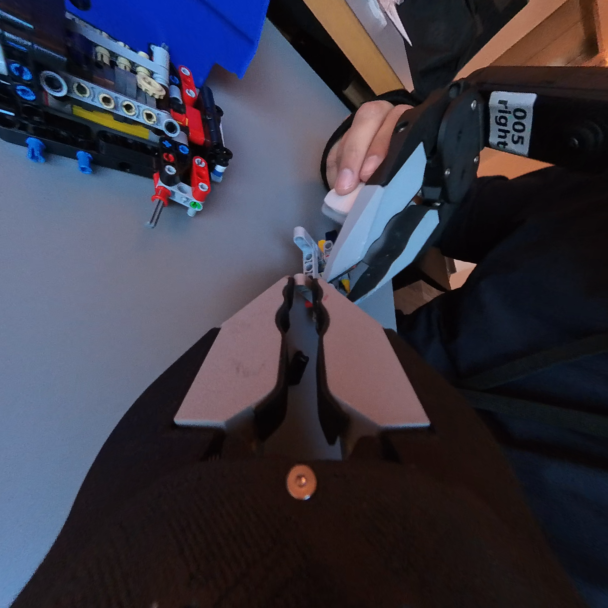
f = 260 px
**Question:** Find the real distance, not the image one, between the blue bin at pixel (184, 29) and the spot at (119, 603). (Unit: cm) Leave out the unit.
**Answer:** 24.7

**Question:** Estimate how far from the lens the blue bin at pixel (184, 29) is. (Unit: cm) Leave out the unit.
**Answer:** 15.6

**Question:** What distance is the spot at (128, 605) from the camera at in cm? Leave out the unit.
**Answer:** 3.7

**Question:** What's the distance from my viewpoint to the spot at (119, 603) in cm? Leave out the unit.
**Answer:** 3.7

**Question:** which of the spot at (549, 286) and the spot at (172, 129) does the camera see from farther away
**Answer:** spot at (549, 286)

